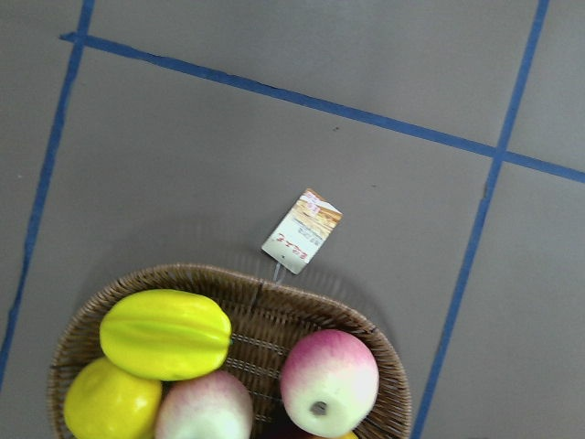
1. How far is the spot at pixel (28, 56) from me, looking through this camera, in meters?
Approximately 0.371m.
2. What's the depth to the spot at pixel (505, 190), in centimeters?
Around 40.7cm.
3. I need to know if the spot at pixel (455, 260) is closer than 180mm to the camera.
No.
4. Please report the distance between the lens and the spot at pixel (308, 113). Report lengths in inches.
That's 15.3in.
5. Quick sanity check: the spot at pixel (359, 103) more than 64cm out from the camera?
No.
